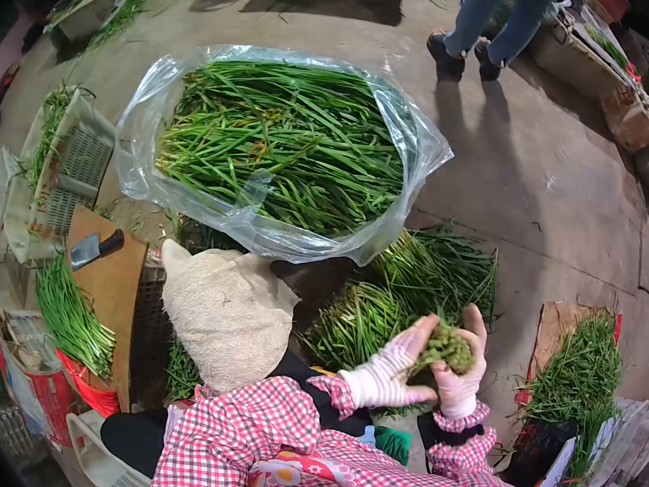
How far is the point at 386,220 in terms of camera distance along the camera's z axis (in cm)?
40.7

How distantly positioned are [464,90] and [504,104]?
0.648ft

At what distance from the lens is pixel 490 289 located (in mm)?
741

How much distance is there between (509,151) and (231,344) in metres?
1.069

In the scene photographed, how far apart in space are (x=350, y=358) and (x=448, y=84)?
1.078 m

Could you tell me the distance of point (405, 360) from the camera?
0.318m

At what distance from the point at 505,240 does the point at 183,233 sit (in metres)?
1.121

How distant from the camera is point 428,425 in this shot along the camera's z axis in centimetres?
32.3

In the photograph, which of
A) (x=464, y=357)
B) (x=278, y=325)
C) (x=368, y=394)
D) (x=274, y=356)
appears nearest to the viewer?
(x=464, y=357)

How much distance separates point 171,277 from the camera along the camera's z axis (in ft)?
1.069

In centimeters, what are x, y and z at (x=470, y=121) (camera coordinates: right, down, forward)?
(55.0, -46.6, 81.8)

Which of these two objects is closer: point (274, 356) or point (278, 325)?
point (274, 356)

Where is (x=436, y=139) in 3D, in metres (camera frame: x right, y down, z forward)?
(0.173, -0.162, 0.362)

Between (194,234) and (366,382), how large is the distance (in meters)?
0.715

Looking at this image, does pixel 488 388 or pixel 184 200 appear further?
pixel 488 388

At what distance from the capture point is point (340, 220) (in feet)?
1.495

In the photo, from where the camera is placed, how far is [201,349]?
0.309 meters

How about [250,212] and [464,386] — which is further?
[250,212]

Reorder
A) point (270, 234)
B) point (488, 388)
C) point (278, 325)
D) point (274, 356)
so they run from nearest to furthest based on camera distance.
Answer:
point (274, 356)
point (278, 325)
point (270, 234)
point (488, 388)

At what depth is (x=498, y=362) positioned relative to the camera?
73.5 centimetres

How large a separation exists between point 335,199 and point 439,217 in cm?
50.4

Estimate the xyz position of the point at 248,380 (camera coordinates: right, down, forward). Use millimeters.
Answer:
(-107, 188, 317)

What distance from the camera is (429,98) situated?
846mm
